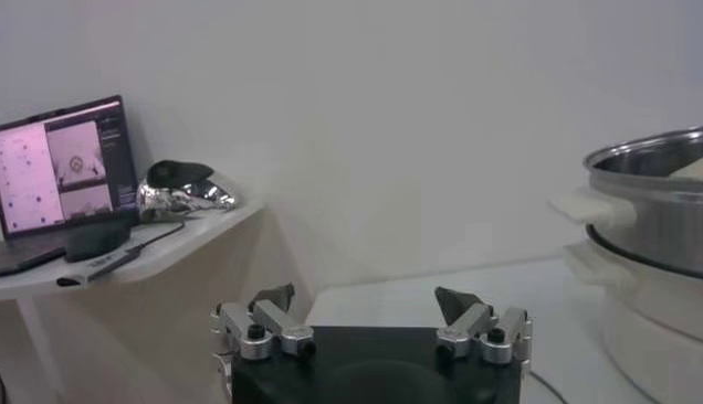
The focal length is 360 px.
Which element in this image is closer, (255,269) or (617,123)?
(617,123)

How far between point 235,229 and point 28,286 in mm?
348

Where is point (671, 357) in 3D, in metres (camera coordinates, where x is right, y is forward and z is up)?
(0.261, 0.293, -0.126)

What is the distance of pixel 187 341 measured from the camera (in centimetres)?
80.2

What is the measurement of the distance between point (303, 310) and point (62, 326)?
0.59m

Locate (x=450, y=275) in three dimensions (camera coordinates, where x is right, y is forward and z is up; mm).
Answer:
(182, 668, -135)

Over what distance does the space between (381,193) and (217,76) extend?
14.82 inches

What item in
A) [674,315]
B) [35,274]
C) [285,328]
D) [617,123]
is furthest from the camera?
[617,123]

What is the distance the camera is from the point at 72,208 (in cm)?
72.3

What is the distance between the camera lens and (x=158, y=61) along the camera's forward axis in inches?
27.04

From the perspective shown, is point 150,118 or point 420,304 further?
point 150,118

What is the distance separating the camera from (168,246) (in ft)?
1.51

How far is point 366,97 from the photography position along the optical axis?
645mm

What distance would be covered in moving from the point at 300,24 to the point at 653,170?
56.0 centimetres

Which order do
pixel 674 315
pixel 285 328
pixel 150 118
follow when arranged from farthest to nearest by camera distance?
pixel 150 118 → pixel 674 315 → pixel 285 328

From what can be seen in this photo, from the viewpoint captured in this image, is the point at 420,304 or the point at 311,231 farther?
the point at 311,231

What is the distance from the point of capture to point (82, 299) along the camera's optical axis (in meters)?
0.82

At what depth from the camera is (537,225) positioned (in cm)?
64.5

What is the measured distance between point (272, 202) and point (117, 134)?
1.069 ft

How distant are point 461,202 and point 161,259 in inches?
19.13

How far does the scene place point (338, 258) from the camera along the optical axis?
71.3cm

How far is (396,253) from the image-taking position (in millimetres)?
693

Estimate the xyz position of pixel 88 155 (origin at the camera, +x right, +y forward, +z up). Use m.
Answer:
(-0.517, 0.710, 0.092)
